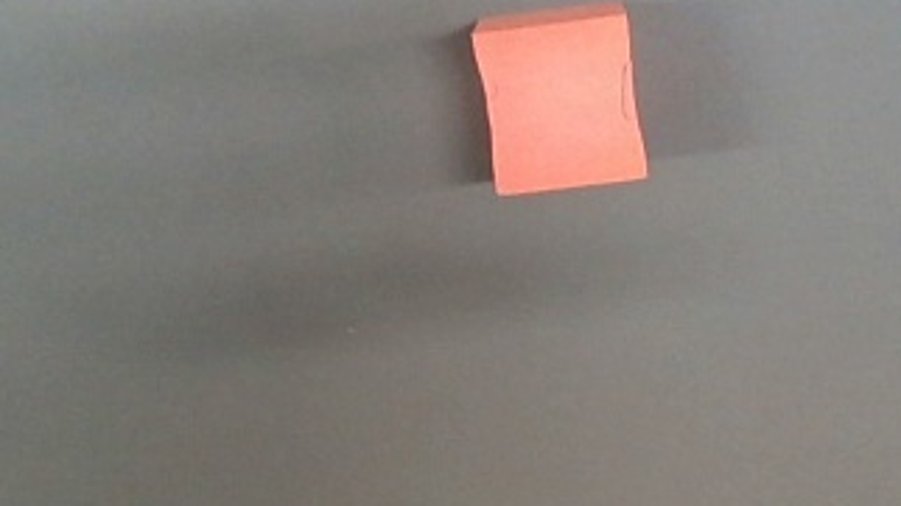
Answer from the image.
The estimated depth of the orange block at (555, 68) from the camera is 42 centimetres.
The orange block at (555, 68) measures 6 centimetres across.
